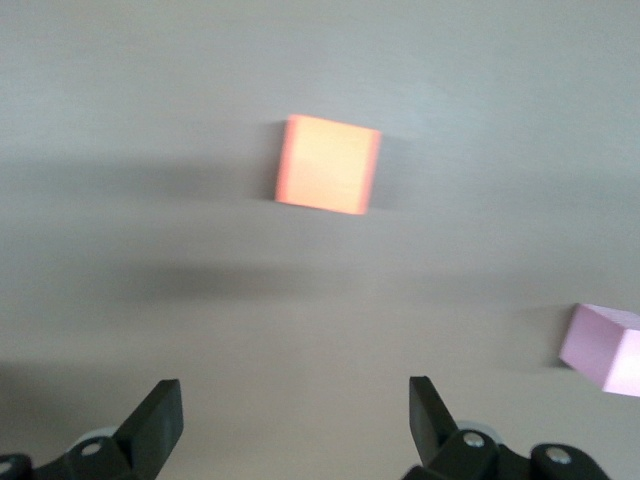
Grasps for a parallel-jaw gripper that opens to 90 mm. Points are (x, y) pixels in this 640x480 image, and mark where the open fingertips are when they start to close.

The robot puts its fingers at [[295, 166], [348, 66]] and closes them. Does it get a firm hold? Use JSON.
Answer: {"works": false, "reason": "finger_hits_object"}

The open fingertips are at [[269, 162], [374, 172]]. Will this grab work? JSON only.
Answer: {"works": true}

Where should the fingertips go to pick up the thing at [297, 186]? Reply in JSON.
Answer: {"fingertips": [[271, 154], [373, 173]]}

